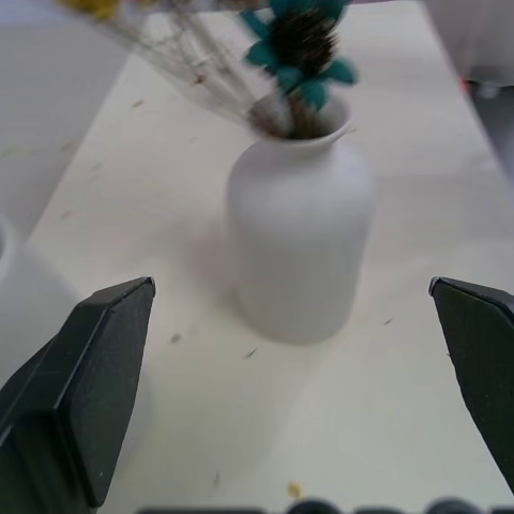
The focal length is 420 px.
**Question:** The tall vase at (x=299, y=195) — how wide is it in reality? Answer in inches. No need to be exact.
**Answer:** 3

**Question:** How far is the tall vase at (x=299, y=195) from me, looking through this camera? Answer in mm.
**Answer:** 182

